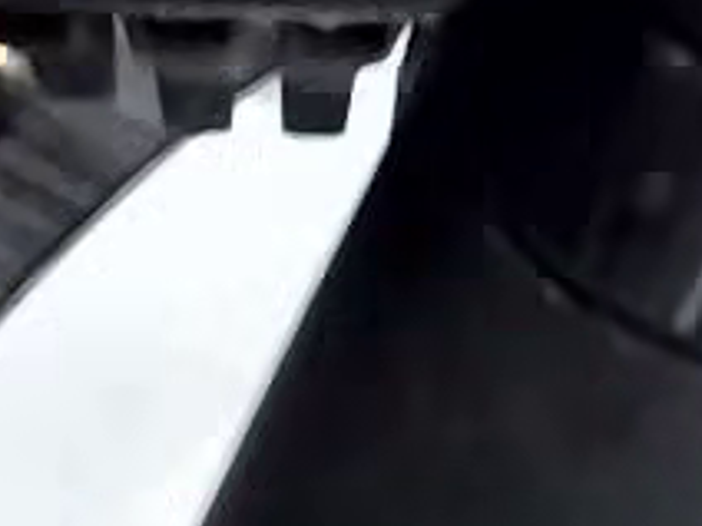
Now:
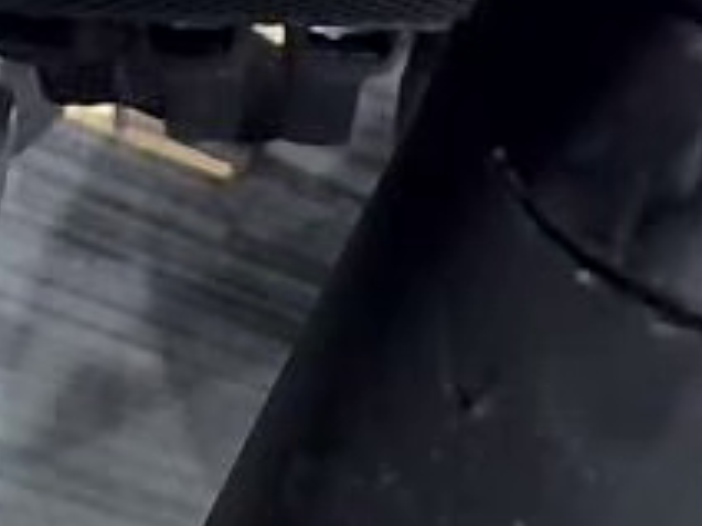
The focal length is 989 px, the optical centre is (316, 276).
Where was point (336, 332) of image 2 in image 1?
on the gripper
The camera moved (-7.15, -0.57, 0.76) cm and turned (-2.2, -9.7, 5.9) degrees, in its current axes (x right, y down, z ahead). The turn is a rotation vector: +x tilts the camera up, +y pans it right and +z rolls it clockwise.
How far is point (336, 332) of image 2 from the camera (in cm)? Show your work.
In image 1: it moves with the camera, so can't triangulate
Estimated depth ≈ 7.0 cm
